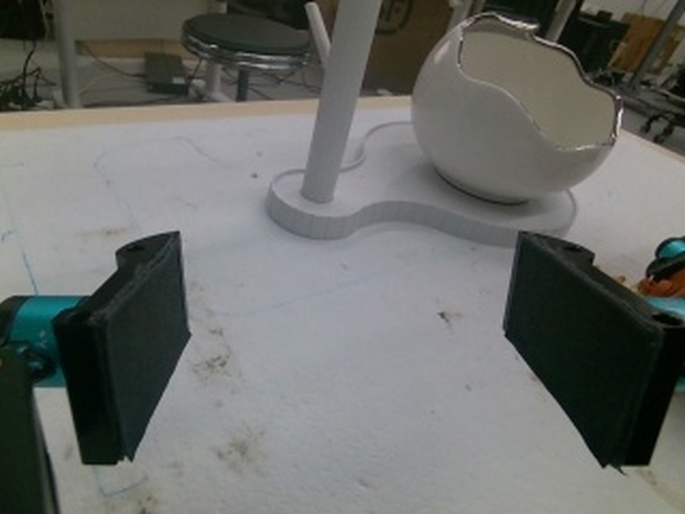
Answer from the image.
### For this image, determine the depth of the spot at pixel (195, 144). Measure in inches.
13.0 in

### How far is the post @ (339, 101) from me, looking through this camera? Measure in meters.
0.245 m

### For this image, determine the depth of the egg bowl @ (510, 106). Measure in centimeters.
26.9 cm

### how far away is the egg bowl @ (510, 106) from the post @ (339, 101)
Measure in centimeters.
9.9 cm

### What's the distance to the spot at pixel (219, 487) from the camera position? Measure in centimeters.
14.8 cm

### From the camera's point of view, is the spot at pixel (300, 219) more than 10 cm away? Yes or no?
yes

